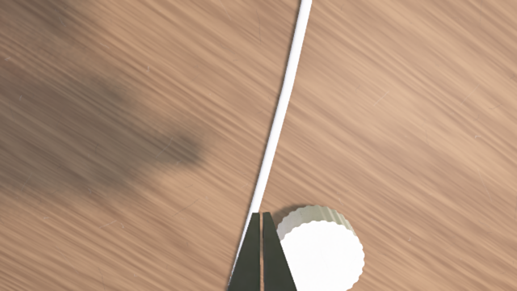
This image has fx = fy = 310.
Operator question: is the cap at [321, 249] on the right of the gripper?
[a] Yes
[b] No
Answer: [a]
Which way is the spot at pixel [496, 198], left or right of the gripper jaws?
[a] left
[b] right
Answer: [b]
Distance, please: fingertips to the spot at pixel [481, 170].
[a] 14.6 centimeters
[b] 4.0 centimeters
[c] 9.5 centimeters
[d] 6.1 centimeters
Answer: [a]
